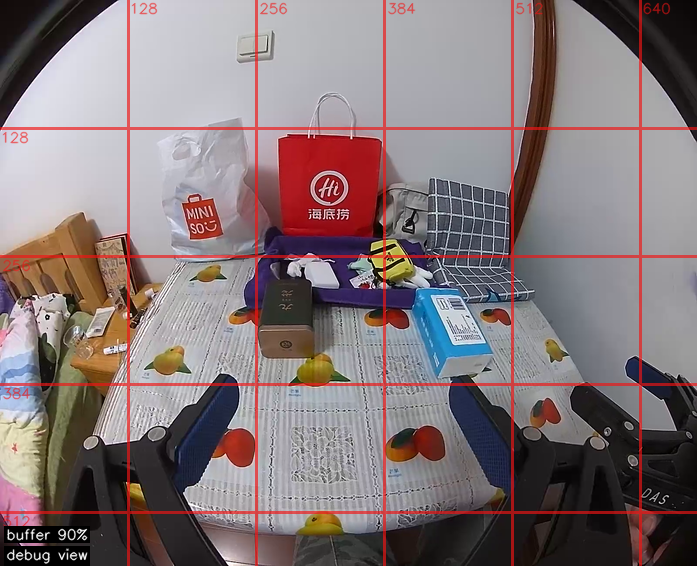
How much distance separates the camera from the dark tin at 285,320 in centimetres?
37.9 centimetres
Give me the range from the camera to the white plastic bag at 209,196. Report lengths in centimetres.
46.0 centimetres
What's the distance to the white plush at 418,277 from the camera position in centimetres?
51.3 centimetres
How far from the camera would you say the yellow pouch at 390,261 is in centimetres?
52.5 centimetres
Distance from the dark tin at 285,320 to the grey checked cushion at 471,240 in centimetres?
50.3 centimetres
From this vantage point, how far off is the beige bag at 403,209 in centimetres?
63.3 centimetres
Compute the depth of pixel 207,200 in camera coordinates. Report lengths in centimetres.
46.5 centimetres
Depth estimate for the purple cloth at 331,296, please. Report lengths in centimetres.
47.8 centimetres
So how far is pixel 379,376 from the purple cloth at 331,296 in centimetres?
16.8 centimetres
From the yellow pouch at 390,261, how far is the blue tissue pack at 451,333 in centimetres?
20.3 centimetres
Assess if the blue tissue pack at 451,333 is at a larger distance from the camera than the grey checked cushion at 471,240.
no
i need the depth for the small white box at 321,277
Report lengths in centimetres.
51.0 centimetres
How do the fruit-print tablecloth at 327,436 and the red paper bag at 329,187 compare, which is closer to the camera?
the fruit-print tablecloth
